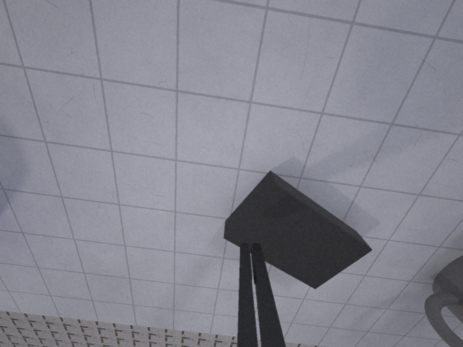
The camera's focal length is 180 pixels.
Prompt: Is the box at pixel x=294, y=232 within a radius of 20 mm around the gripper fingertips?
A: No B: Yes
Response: A

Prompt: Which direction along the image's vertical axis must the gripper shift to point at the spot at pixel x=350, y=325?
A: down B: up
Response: A

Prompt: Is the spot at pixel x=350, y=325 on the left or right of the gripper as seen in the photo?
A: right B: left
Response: A

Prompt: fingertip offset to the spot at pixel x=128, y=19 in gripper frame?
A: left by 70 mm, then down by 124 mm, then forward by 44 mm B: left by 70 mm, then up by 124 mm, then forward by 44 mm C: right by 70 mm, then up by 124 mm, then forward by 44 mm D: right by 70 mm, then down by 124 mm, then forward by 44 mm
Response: B

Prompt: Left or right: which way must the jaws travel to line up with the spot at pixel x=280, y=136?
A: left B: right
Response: B

